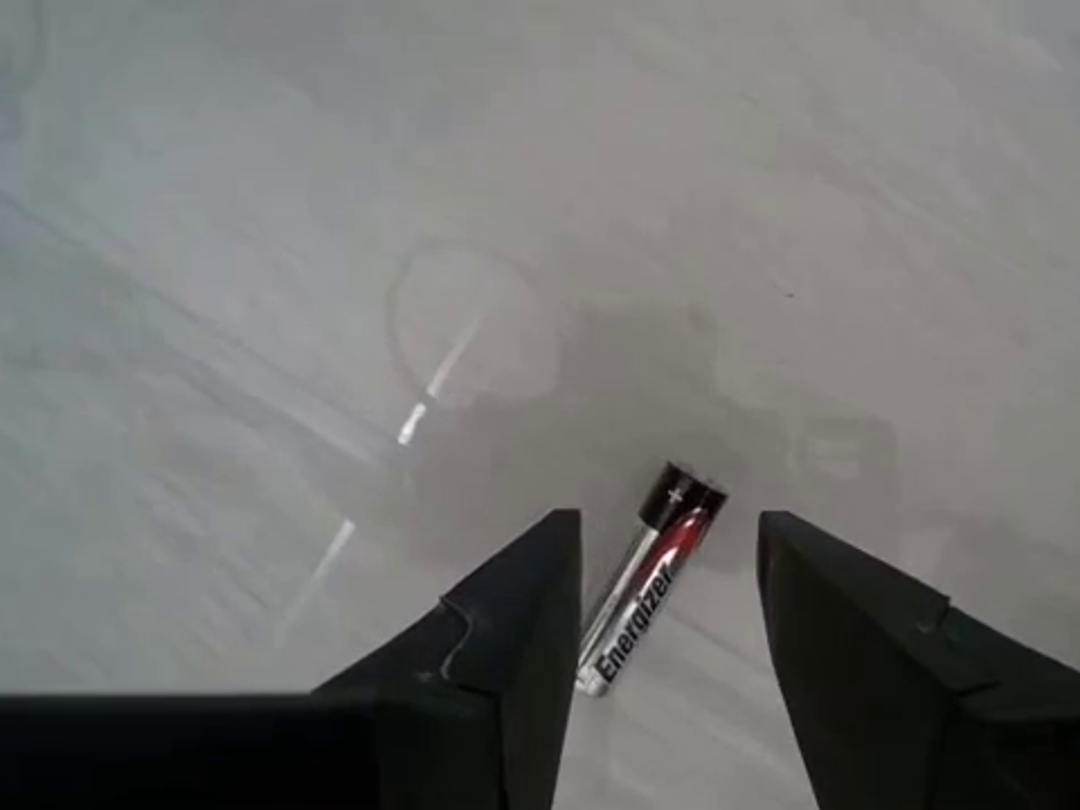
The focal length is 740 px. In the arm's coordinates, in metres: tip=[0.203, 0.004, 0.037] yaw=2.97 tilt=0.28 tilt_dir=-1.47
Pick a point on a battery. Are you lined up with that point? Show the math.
Battery: at (682, 502)
Where the gripper would land: (667, 480)
Offset right in the picture ≈ 0.003 m
Offset up in the picture ≈ -0.005 m
Picture right, in the arm's axes = (cos(yaw), sin(yaw)) = (cos(2.97), sin(2.97)) = (-0.985, 0.171)
Picture up, in the arm's axes = (-sin(yaw), cos(yaw)) = (-0.171, -0.985)
Move = offset right × picture right + offset up × picture up = 0.003 × (-0.985, 0.171) + (-0.005) × (-0.171, -0.985) = (-0.002, 0.005) m
New position = tip + move = (0.203, 0.004) + (-0.002, 0.005) = (0.201, 0.009) m
Length of the move = √((-0.002)² + 0.005²) = 0.005 m
Lined up (within 0.02 m)? 0.005 < 0.02, so yes
